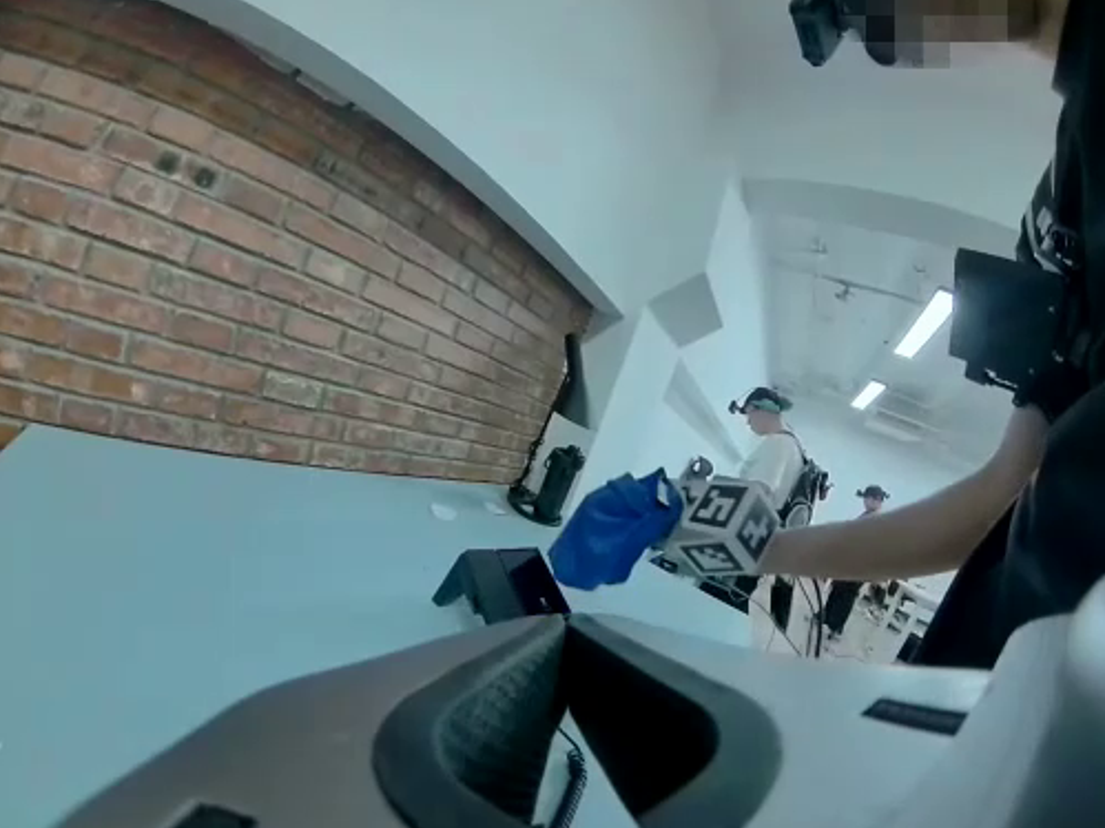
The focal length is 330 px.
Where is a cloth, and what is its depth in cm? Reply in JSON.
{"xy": [623, 519], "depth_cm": 36.7}
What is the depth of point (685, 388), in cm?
193.1
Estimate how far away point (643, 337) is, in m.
1.106
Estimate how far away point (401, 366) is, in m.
0.689
